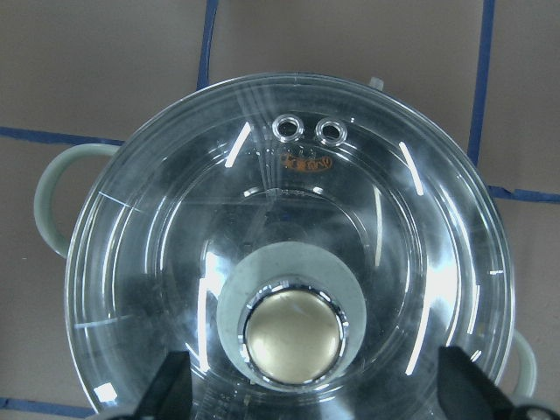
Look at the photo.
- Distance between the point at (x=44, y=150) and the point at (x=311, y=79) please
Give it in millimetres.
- The distance is about 264 mm.
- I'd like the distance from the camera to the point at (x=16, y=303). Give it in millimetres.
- It's about 358 mm away.
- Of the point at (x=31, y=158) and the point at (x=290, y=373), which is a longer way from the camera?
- The point at (x=31, y=158) is more distant.
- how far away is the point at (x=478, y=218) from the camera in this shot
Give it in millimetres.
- Approximately 216 mm.
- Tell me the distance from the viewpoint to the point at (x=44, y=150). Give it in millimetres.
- It's roughly 355 mm from the lens.
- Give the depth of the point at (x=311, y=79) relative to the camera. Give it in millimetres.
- Maybe 216 mm.
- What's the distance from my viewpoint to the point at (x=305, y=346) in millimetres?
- 162 mm.
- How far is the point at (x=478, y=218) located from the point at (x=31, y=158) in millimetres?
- Around 355 mm.
